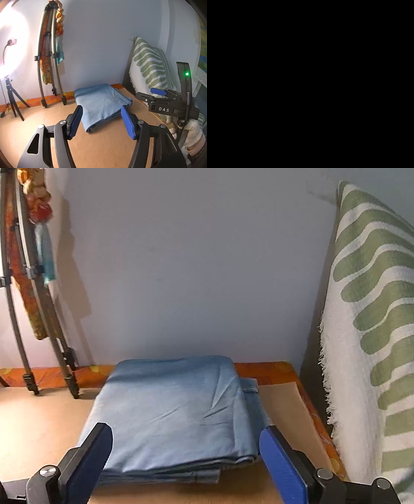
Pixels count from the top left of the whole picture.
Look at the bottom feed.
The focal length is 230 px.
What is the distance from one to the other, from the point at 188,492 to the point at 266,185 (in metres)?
0.445

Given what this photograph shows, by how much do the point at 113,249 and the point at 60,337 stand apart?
0.207 metres

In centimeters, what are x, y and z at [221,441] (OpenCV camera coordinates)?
(1.8, 11.6, 23.9)

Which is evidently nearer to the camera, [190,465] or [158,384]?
[190,465]

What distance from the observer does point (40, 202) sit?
0.734 ft

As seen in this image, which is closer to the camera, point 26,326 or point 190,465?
point 190,465

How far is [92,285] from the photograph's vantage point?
37.5cm

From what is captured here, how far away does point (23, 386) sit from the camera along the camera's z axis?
37.2 cm

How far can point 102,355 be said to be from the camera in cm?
44.6

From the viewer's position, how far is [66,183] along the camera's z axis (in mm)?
267

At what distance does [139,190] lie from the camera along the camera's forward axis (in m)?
0.293

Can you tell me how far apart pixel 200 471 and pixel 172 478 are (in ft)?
0.115

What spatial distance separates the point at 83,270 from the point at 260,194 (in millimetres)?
324

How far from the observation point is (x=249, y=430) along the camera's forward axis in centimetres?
24.8

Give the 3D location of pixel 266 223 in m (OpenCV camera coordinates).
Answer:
(0.096, -0.180, 0.331)

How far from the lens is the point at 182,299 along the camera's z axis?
1.305ft

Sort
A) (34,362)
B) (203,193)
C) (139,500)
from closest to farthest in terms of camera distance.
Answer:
(139,500), (203,193), (34,362)

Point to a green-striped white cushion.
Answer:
(403, 347)
